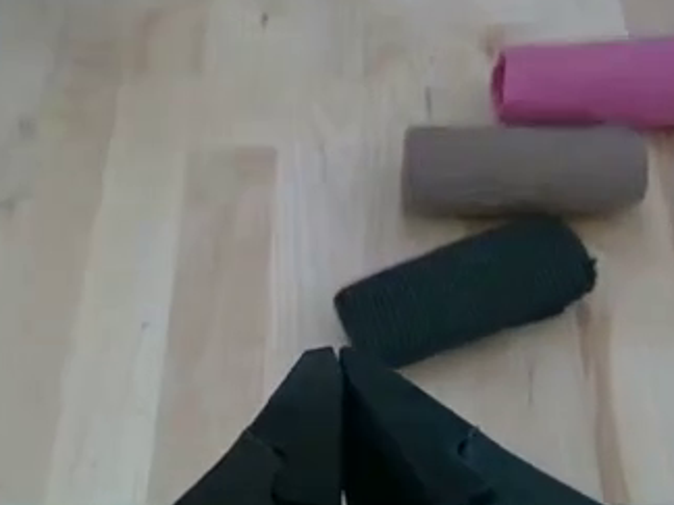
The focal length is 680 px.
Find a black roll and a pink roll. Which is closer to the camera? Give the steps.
Black roll: at (464, 287), depth ≈ 27.8 cm
Pink roll: at (618, 84), depth ≈ 30.8 cm
Depths: 27.8 < 30.8
Answer: black roll
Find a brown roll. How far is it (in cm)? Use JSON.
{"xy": [525, 169], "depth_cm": 29.7}
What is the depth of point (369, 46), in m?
0.38
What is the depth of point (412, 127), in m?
0.32
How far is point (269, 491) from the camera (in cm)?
6.1
